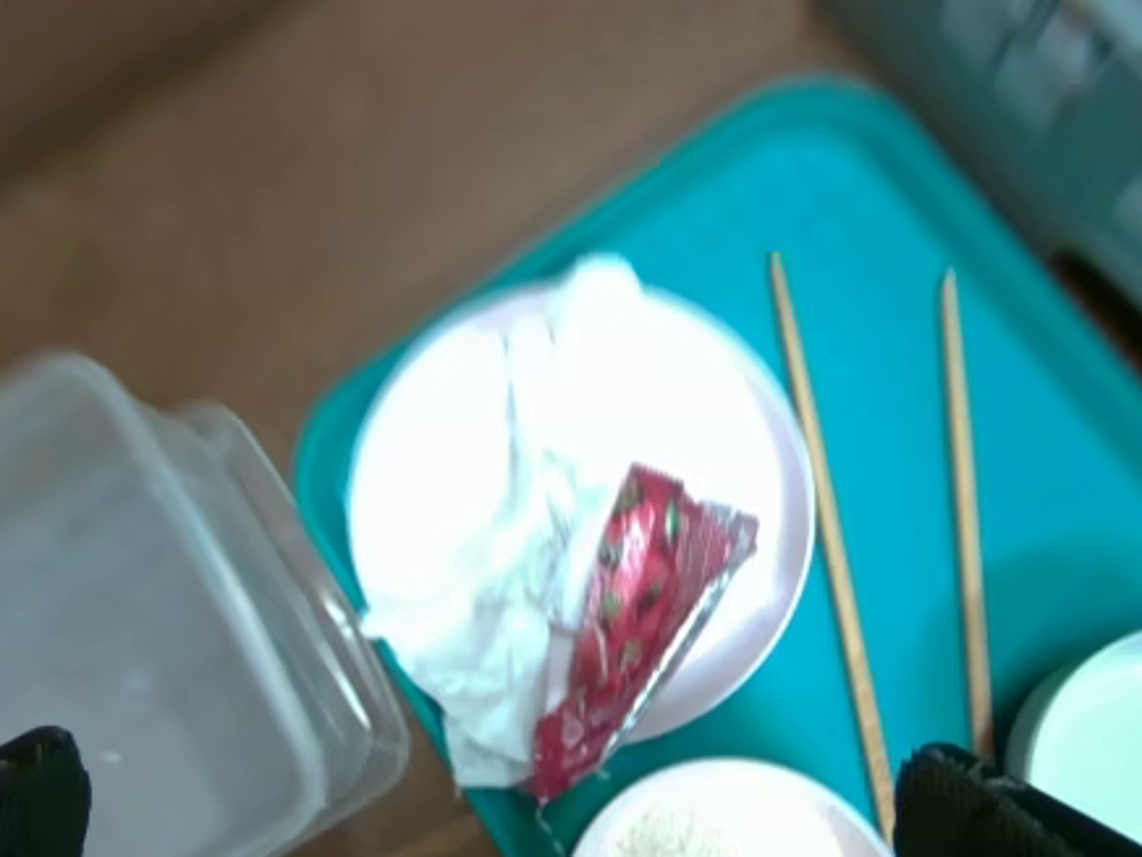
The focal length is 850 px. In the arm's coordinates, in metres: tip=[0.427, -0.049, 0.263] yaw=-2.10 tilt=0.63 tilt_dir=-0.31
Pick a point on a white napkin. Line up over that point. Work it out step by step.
White napkin: pixel (483, 638)
Spot straight below the gripper: (586, 655)
Gap right in the image ≈ -0.042 m
Gap up in the image ≈ 0.006 m
Image right, in the arm's axes = (cos(yaw), sin(yaw)) = (cos(-2.10), sin(-2.10)) = (-0.505, -0.863)
Image up, in the arm's axes = (-sin(yaw), cos(yaw)) = (0.863, -0.505)
Move = gap right × image right + gap up × image up = -0.042 × (-0.505, -0.863) + 0.006 × (0.863, -0.505) = (0.026, 0.033) m
Goal = tip + move = (0.427, -0.049) + (0.026, 0.033) = (0.453, -0.016) m
Distance to move = √(0.026² + 0.033²) = 0.042 m
Lined up before moving (within 0.02 m)? 0.042 ≥ 0.02, so no
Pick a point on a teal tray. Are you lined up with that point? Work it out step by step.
Teal tray: pixel (1130, 546)
Spot straight below the gripper: (586, 655)
Gap right in the image ≈ 0.209 m
Gap up in the image ≈ 0.045 m
Image right, in the arm's axes = (cos(yaw), sin(yaw)) = (cos(-2.10), sin(-2.10)) = (-0.505, -0.863)
Image up, in the arm's axes = (-sin(yaw), cos(yaw)) = (0.863, -0.505)
Move = gap right × image right + gap up × image up = 0.209 × (-0.505, -0.863) + 0.045 × (0.863, -0.505) = (-0.067, -0.203) m
Goal = tip + move = (0.427, -0.049) + (-0.067, -0.203) = (0.360, -0.252) m
Distance to move = √((-0.067)² + (-0.203)²) = 0.214 m
Lined up (within 0.02 m)? 0.214 ≥ 0.02, so no
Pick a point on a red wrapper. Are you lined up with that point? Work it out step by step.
Red wrapper: pixel (677, 546)
Spot straight below the gripper: (586, 655)
Gap right in the image ≈ 0.035 m
Gap up in the image ≈ 0.043 m
Image right, in the arm's axes = (cos(yaw), sin(yaw)) = (cos(-2.10), sin(-2.10)) = (-0.505, -0.863)
Image up, in the arm's axes = (-sin(yaw), cos(yaw)) = (0.863, -0.505)
Move = gap right × image right + gap up × image up = 0.035 × (-0.505, -0.863) + 0.043 × (0.863, -0.505) = (0.019, -0.052) m
Goal = tip + move = (0.427, -0.049) + (0.019, -0.052) = (0.446, -0.101) m
Distance to move = √(0.019² + (-0.052)²) = 0.055 m
Lined up (within 0.02 m)? 0.055 ≥ 0.02, so no
